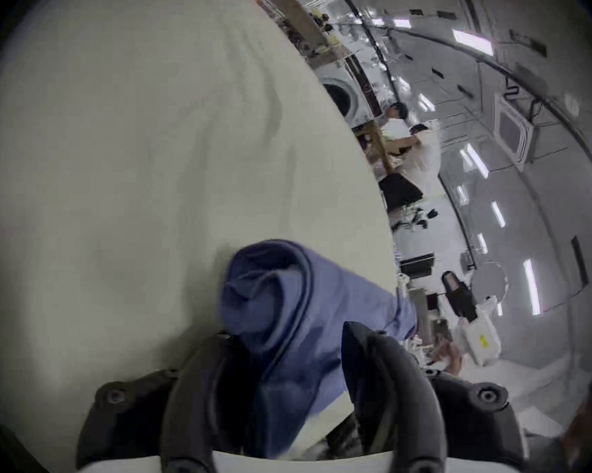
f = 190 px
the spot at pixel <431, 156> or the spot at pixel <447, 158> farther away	The spot at pixel <447, 158>.
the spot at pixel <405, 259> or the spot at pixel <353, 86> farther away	The spot at pixel <405, 259>.
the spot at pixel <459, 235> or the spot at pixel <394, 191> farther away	The spot at pixel <459, 235>.
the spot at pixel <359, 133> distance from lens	1.56 m.
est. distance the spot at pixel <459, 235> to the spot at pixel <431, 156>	5.92 m.
